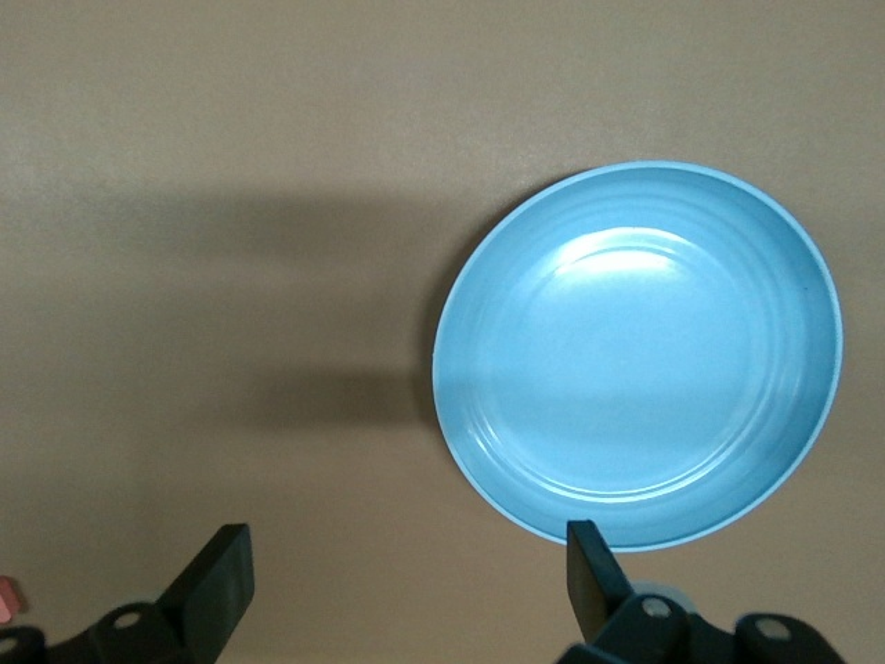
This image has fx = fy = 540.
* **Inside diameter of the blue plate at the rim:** 18.9 cm
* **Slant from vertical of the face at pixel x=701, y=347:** 89°
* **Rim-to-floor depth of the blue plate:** 2.2 cm
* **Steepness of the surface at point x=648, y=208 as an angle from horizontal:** 20°
